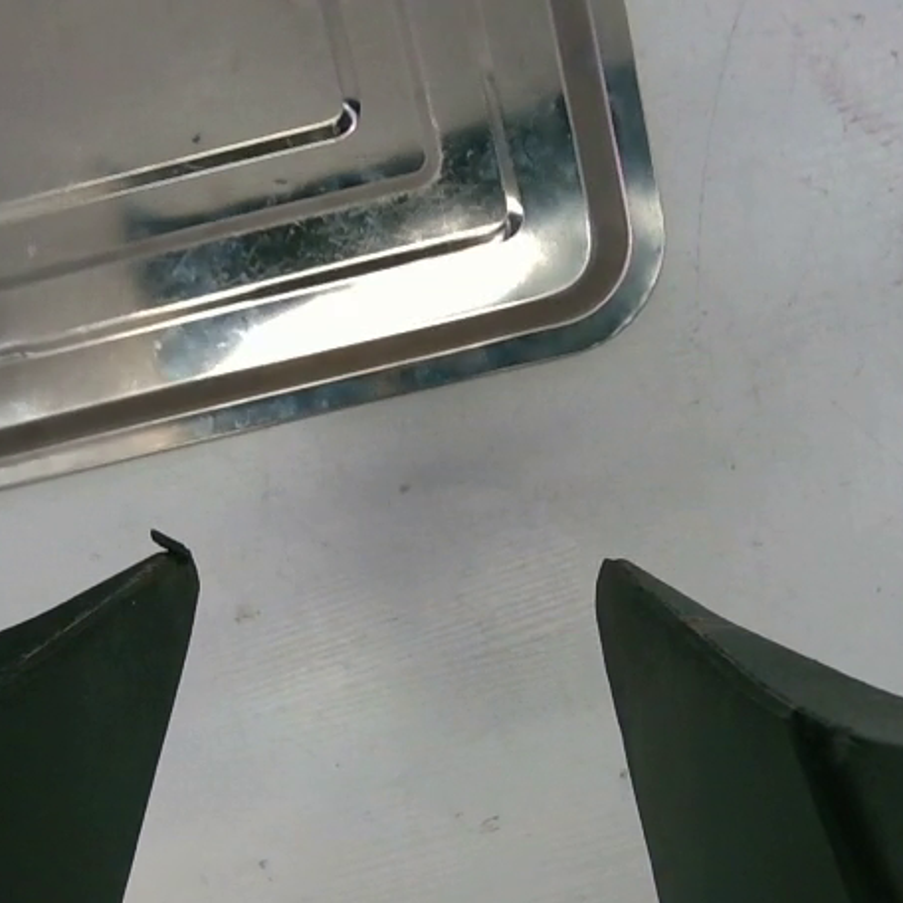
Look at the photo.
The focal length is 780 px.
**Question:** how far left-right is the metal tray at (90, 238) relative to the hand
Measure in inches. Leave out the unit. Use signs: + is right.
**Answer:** -4.2

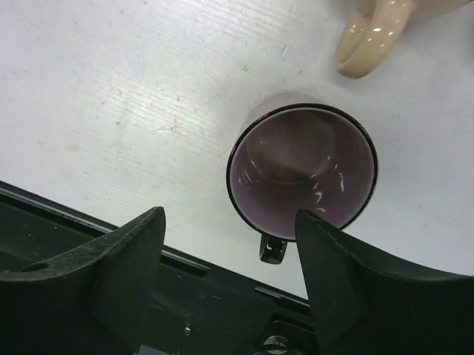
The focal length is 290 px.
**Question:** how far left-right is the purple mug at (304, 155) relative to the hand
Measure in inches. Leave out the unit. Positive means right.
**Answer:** 2.3

